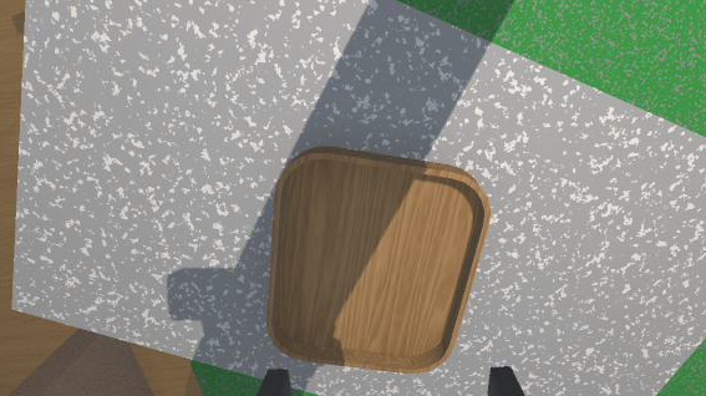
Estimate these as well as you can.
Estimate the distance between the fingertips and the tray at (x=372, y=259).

Approximately 26.6 cm

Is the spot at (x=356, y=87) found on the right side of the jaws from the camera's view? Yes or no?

No

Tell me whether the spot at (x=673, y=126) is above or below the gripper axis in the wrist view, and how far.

Up 2.5 cm

